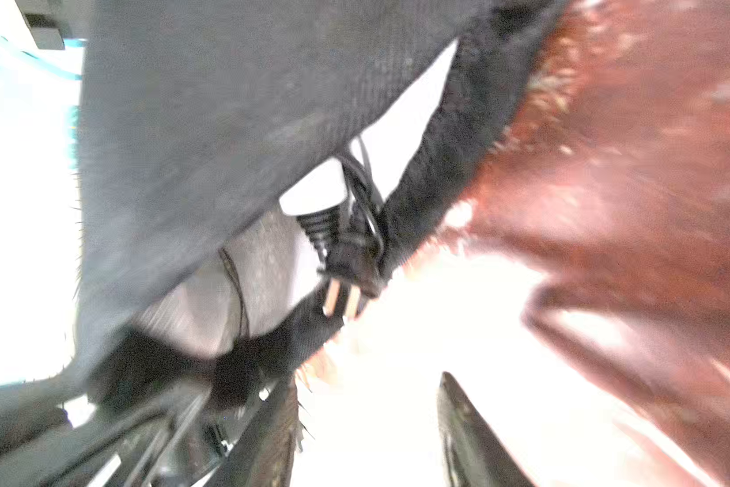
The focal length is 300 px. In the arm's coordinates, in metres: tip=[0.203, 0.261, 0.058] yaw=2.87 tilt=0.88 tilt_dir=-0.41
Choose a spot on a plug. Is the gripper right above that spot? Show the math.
Plug: pixel (354, 263)
Where the gripper would land: (458, 318)
Gap right in the picture ≈ -0.044 m
Gap up in the picture ≈ 0.013 m
Picture right, in the arm's axes = (cos(yaw), sin(yaw)) = (cos(2.87), sin(2.87)) = (-0.963, 0.268)
Picture up, in the arm's axes = (-sin(yaw), cos(yaw)) = (-0.268, -0.963)
Move = gap right × picture right + gap up × picture up = -0.044 × (-0.963, 0.268) + 0.013 × (-0.268, -0.963) = (0.039, -0.024) m
New position = tip + move = (0.203, 0.261) + (0.039, -0.024) = (0.242, 0.237) m
Distance to move = √(0.039² + (-0.024)²) = 0.046 m
Lined up (within 0.02 m)? 0.046 ≥ 0.02, so no
